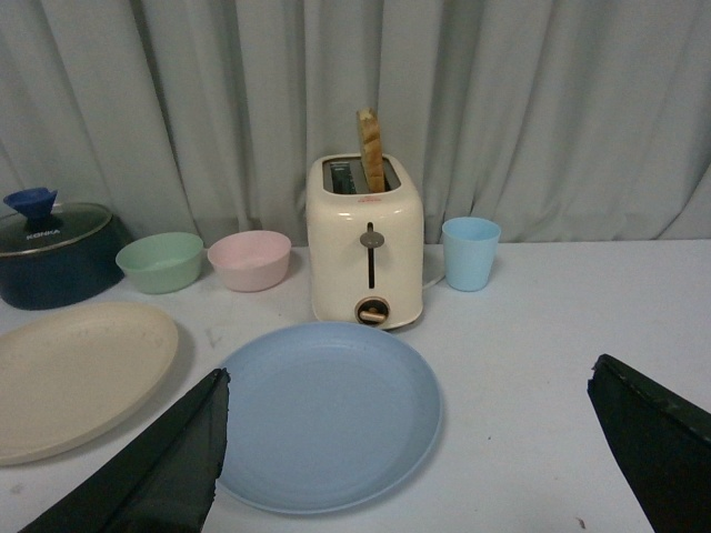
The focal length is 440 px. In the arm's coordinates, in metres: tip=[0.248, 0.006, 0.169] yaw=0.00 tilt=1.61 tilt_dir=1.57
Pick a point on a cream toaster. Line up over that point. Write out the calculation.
Cream toaster: pixel (367, 235)
Going straight down, the gripper lands: below the image
Gap right in the image ≈ -0.001 m
Gap up in the image ≈ 0.333 m
Image right, in the arm's axes = (cos(yaw), sin(yaw)) = (cos(0.00), sin(0.00)) = (1.000, 0.000)
Image up, in the arm's axes = (-sin(yaw), cos(yaw)) = (0.000, 1.000)
Move = gap right × image right + gap up × image up = -0.001 × (1.000, 0.000) + 0.333 × (0.000, 1.000) = (-0.001, 0.333) m
New position = tip + move = (0.248, 0.006) + (-0.001, 0.333) = (0.247, 0.339) m
Length of the move = √((-0.001)² + 0.333²) = 0.333 m
Already lined up (within 0.02 m)? 0.333 ≥ 0.02, so no
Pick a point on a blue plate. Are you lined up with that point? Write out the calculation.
Blue plate: pixel (334, 419)
Going straight down, the gripper lands: below the image
Gap right in the image ≈ -0.036 m
Gap up in the image ≈ 0.223 m
Image right, in the arm's axes = (cos(yaw), sin(yaw)) = (cos(0.00), sin(0.00)) = (1.000, 0.000)
Image up, in the arm's axes = (-sin(yaw), cos(yaw)) = (0.000, 1.000)
Move = gap right × image right + gap up × image up = -0.036 × (1.000, 0.000) + 0.223 × (0.000, 1.000) = (-0.036, 0.223) m
New position = tip + move = (0.248, 0.006) + (-0.036, 0.223) = (0.212, 0.229) m
Length of the move = √((-0.036)² + 0.223²) = 0.226 m
Lined up (within 0.02 m)? 0.226 ≥ 0.02, so no
